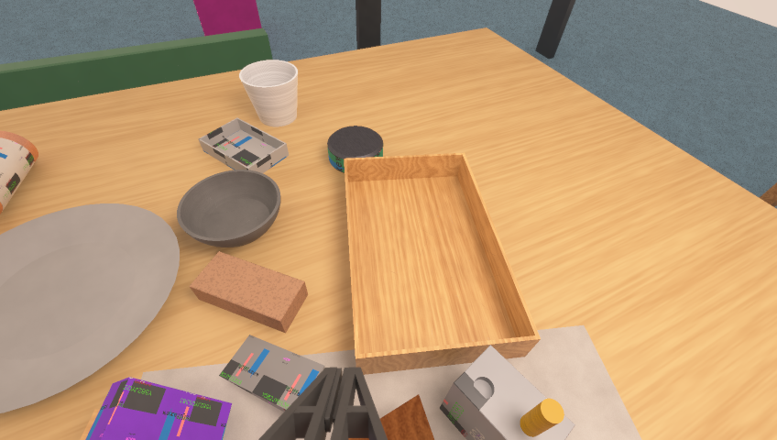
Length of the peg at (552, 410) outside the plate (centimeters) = 4.2 centimeters
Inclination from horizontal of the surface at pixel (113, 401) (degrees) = 37°
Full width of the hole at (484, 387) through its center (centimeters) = 1.6 centimeters
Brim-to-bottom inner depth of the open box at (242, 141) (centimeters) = 2.1 centimeters
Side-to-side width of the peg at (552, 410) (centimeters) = 1.4 centimeters
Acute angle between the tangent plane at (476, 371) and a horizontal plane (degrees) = 1°
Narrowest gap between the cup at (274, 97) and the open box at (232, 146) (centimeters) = 3.0 centimeters
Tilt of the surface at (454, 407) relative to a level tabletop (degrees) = 90°
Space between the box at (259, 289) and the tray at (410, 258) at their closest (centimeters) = 4.9 centimeters
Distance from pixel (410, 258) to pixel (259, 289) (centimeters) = 17.7 centimeters
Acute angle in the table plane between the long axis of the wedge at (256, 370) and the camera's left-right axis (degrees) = 24°
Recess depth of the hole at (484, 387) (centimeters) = 0.7 centimeters
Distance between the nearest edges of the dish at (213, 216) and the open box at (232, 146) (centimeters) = 2.7 centimeters
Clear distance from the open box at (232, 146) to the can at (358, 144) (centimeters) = 6.4 centimeters
